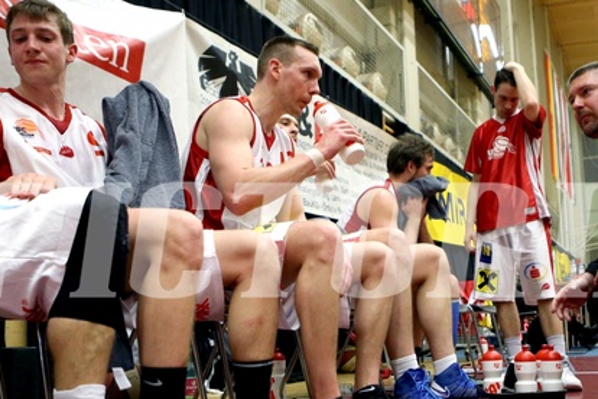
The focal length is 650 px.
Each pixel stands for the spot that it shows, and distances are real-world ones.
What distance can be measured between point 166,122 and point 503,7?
34.2 feet

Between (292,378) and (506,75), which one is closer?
(506,75)

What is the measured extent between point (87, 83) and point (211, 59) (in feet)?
3.23

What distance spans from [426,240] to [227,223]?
1.74 meters

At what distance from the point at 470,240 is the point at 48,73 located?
9.00 feet

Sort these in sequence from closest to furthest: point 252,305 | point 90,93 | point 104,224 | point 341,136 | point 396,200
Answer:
point 104,224 < point 252,305 < point 341,136 < point 90,93 < point 396,200

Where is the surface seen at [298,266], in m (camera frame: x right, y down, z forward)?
(0.00, 0.19, 1.80)

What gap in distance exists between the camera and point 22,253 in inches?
48.9

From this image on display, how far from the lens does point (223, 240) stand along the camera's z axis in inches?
63.6

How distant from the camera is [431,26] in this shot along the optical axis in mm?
8307

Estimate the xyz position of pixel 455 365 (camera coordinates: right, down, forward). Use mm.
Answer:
(636, 672, 2553)

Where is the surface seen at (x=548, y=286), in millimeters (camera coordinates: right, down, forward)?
(1328, 464, 3322)

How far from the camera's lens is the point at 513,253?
344 centimetres

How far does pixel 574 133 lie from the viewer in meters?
18.2

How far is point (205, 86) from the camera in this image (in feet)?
11.0

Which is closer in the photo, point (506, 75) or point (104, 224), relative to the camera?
point (104, 224)

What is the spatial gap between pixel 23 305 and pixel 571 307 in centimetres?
155

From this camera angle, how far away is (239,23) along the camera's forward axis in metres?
4.10

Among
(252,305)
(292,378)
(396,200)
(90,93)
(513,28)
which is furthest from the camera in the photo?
(513,28)

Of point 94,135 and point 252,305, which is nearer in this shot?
point 252,305

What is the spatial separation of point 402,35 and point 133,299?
6272 mm

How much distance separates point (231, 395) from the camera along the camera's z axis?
80.2 inches

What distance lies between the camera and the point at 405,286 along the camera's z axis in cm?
222
